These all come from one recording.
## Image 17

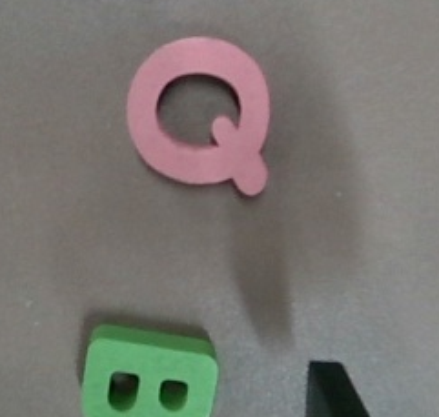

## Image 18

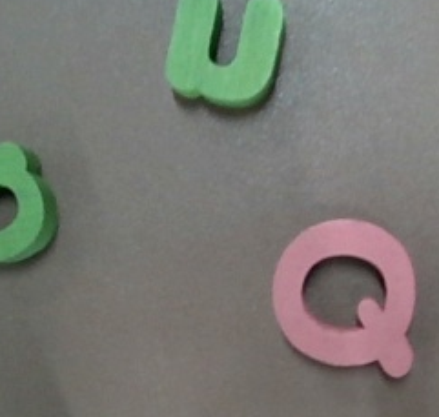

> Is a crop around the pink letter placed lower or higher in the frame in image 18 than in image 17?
Lower
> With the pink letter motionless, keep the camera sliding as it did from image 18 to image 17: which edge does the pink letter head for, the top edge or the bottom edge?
The top edge
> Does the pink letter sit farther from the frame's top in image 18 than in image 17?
Yes
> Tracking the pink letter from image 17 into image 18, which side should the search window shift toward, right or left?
Right
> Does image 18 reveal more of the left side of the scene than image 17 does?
Yes
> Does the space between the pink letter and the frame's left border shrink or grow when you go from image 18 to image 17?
Shrink
